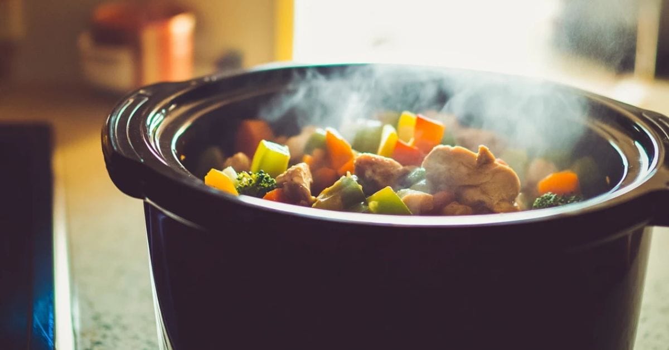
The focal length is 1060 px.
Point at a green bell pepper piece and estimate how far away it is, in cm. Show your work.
Location: (342, 195)
Opposite edges: (311, 205), (362, 189)
Size in the image = √((362 - 311)² + (205 - 189)²) = 53 px
Physical size ≈ 2.7 cm
Depth = focal length · physical size / size in the image = 1060 · 2.7 / 53 = 54.0 cm
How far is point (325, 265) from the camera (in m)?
0.44
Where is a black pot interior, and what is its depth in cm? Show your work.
Location: (447, 94)
Opposite edges: (173, 101), (645, 131)
Size in the image = √((645 - 173)² + (131 - 101)²) = 473 px
Physical size ≈ 28.6 cm
Depth = focal length · physical size / size in the image = 1060 · 28.6 / 473 = 64.1 cm
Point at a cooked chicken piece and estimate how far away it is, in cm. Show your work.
Location: (473, 177)
Opposite edges: (425, 157), (517, 195)
Size in the image = √((517 - 425)² + (195 - 157)²) = 100 px
Physical size ≈ 5.1 cm
Depth = focal length · physical size / size in the image = 1060 · 5.1 / 100 = 54.1 cm
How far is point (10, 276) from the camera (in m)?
0.61
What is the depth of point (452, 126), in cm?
66.8
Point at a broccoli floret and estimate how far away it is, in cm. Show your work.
Location: (554, 200)
Opposite edges: (532, 205), (582, 197)
Size in the image = √((582 - 532)² + (205 - 197)²) = 51 px
Physical size ≈ 2.8 cm
Depth = focal length · physical size / size in the image = 1060 · 2.8 / 51 = 58.2 cm
